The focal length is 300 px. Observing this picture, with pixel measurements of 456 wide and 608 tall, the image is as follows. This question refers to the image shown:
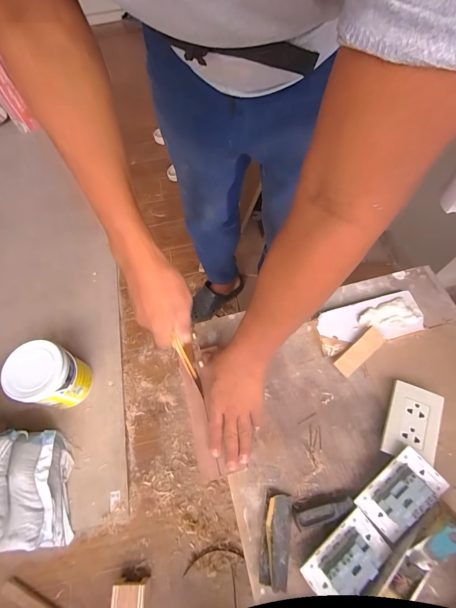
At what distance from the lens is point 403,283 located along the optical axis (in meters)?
0.61

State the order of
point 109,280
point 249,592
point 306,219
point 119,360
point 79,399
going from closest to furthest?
point 306,219 → point 249,592 → point 79,399 → point 119,360 → point 109,280

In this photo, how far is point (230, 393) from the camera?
435 mm

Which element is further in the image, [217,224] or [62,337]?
[62,337]

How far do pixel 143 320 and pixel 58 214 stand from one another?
1.38 m

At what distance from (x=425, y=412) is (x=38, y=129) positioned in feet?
6.86

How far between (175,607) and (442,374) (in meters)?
0.87

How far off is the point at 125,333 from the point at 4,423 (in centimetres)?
47.2

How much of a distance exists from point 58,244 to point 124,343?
68.6cm

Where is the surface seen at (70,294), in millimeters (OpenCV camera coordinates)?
(-658, -40, 1241)

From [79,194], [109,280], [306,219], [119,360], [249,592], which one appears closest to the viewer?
[306,219]

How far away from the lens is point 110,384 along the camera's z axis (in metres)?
1.02

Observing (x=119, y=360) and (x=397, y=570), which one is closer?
(x=397, y=570)

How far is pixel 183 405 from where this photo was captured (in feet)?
3.28

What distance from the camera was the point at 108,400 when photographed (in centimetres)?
99.2

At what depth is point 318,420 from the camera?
0.50 meters

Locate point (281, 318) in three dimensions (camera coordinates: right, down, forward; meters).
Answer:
(0.055, 0.015, 0.307)

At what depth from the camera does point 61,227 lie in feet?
4.76

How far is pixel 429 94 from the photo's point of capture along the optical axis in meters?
0.14

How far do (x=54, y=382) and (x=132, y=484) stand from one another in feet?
1.26

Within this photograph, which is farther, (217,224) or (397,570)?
(217,224)

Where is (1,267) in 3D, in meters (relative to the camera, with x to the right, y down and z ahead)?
(-1.012, -0.163, 1.324)

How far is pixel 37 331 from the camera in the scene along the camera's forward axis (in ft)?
3.74
